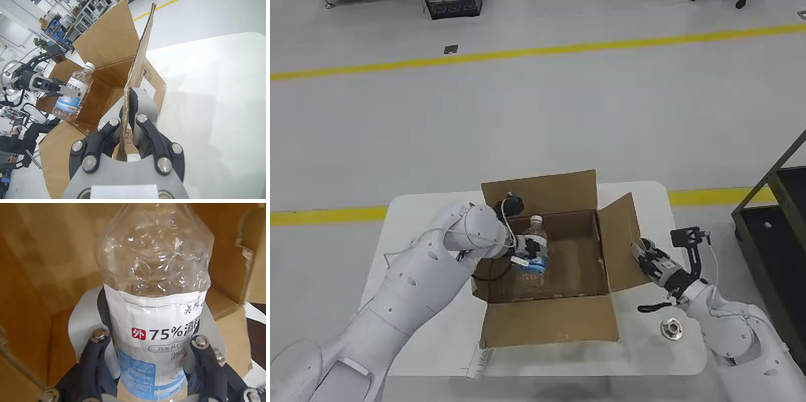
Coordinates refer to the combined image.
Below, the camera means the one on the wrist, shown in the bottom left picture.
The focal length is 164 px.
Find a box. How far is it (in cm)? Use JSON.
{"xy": [7, 222], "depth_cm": 19.6}
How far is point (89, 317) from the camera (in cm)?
10.4
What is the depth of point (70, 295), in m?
0.281
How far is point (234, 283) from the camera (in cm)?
24.5
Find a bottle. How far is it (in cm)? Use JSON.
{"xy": [155, 284], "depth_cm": 7.7}
